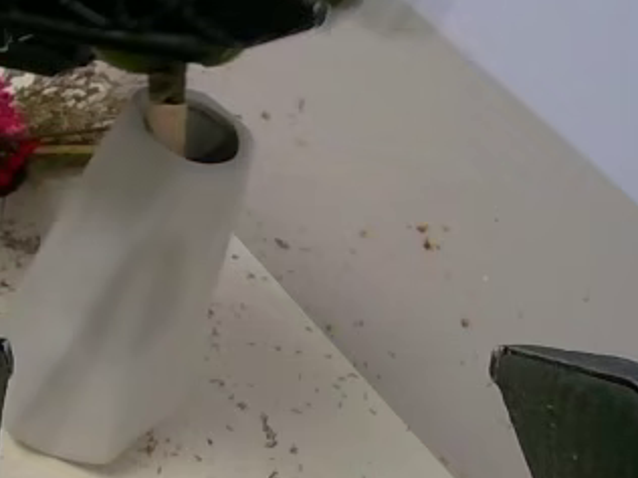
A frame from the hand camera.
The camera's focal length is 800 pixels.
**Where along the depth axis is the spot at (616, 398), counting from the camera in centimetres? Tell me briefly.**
It's roughly 8.3 cm from the lens.

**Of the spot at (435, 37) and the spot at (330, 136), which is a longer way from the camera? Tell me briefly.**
That's the spot at (435, 37).

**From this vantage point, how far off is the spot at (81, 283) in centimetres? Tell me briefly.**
Somewhere near 25.3 cm.

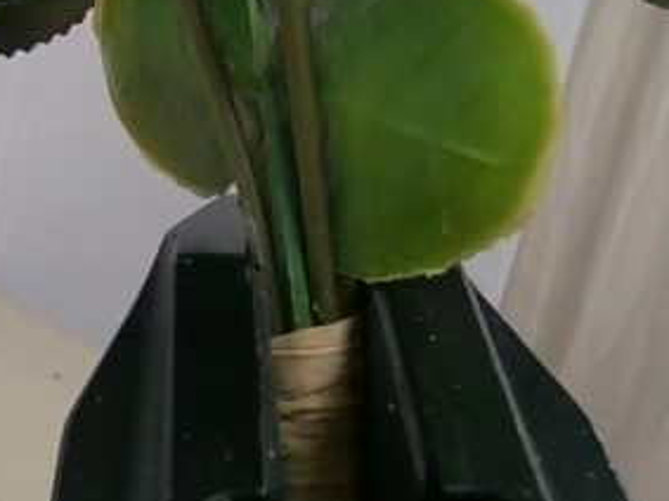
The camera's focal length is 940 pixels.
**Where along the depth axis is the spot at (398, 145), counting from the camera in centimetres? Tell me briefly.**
It's roughly 7.5 cm from the lens.

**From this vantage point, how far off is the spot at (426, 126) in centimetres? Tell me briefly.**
Somewhere near 7.4 cm.

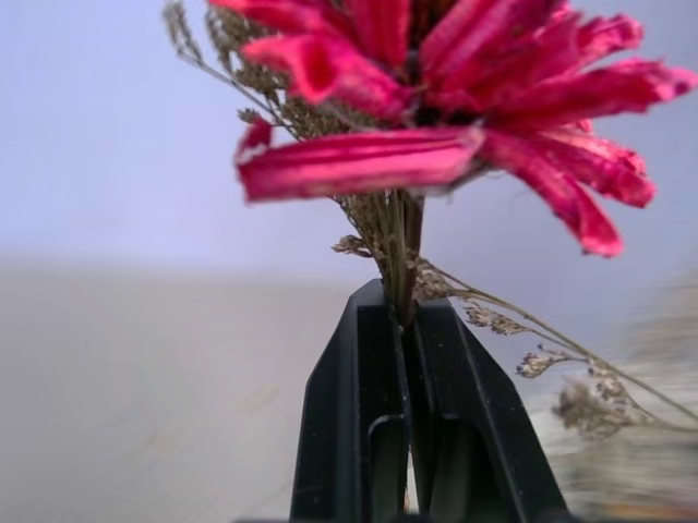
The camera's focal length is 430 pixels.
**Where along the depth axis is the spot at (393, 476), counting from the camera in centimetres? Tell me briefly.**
It's roughly 6.6 cm from the lens.

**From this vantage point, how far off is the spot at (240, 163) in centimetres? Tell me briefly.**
Somewhere near 6.9 cm.

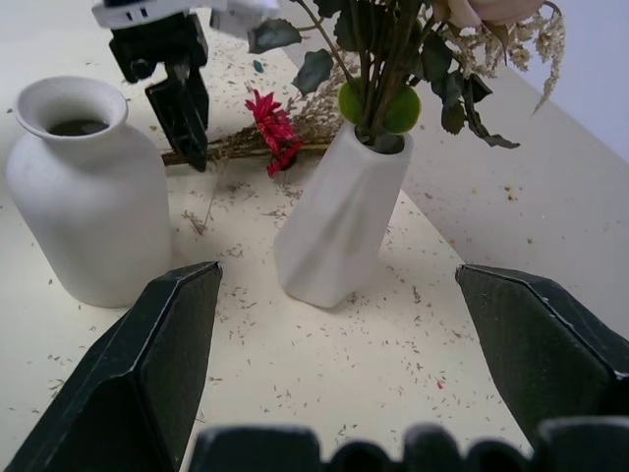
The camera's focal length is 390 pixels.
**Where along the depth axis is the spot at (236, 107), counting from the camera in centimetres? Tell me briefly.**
It's roughly 43.2 cm from the lens.

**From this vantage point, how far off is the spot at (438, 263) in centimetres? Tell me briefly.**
Somewhere near 37.9 cm.

